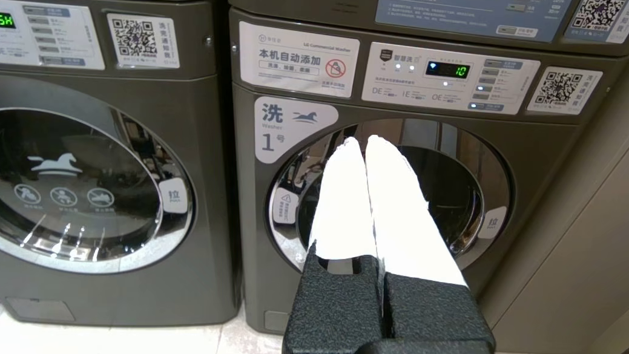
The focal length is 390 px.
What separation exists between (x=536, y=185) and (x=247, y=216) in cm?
63.5

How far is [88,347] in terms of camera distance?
1185 millimetres

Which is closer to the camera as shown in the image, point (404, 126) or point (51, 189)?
point (404, 126)

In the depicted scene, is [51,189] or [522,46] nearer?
[522,46]

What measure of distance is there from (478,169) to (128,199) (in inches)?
29.48

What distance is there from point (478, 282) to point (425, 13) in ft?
2.504

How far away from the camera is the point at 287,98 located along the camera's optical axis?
681 mm

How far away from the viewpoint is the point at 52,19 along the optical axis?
60.4 centimetres

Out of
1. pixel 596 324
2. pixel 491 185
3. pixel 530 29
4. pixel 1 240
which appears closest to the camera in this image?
pixel 530 29

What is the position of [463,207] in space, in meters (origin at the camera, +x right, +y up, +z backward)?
(0.331, -0.067, -0.863)

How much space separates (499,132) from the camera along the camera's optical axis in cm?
71.2

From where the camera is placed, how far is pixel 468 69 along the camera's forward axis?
2.045 ft

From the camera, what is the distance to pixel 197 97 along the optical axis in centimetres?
72.0

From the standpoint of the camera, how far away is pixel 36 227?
93.0 cm

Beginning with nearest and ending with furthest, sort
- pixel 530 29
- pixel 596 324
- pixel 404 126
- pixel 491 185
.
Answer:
pixel 530 29, pixel 404 126, pixel 491 185, pixel 596 324

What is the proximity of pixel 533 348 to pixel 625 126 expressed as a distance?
85.2cm

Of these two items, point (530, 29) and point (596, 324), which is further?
point (596, 324)

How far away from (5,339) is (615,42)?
64.66 inches

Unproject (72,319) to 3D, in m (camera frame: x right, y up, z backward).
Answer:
(-0.701, -0.413, -1.180)

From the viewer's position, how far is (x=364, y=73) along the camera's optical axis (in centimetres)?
63.6

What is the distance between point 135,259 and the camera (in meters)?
0.990

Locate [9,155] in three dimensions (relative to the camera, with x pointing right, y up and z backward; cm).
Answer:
(-60.1, 4.2, -79.9)

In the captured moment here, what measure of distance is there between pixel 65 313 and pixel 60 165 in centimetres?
57.1
